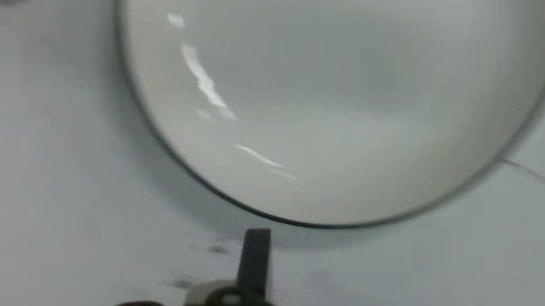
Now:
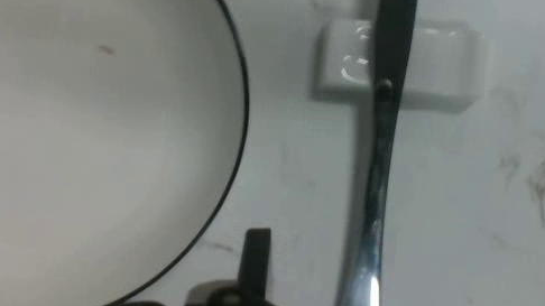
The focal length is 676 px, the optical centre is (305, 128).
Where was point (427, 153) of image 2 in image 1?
out of view
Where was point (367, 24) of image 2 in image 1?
out of view
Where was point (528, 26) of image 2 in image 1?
out of view
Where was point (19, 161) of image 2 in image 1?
[308, 62]
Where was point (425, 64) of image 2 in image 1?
out of view
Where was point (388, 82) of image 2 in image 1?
out of view
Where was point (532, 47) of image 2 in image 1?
out of view
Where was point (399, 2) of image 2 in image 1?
out of view
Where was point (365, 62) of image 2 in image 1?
out of view
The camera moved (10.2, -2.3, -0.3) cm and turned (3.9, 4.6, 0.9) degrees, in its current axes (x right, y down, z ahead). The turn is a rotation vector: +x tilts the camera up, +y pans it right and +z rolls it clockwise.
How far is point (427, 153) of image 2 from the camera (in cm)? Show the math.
Same point in image 1: out of view, so can't triangulate
Depth by eye ≈ 30.8 cm
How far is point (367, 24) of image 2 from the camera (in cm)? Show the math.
Same point in image 1: out of view, so can't triangulate
Depth by eye ≈ 29.7 cm
